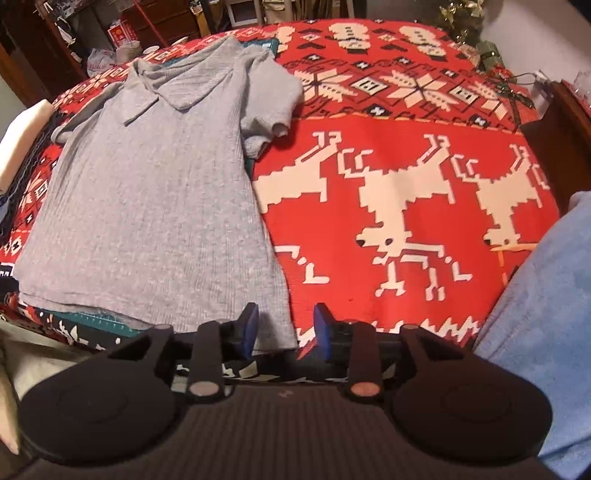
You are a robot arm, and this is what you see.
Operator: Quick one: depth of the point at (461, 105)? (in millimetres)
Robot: Roughly 245 mm.
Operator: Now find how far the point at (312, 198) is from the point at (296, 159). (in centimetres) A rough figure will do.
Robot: ~5 cm
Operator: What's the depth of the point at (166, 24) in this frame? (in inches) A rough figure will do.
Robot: I'd estimate 51 in.
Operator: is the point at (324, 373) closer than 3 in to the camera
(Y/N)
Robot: N.
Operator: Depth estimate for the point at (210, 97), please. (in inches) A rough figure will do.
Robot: I'd say 11 in.
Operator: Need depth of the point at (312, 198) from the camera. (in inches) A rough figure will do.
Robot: Roughly 9 in from the viewpoint.
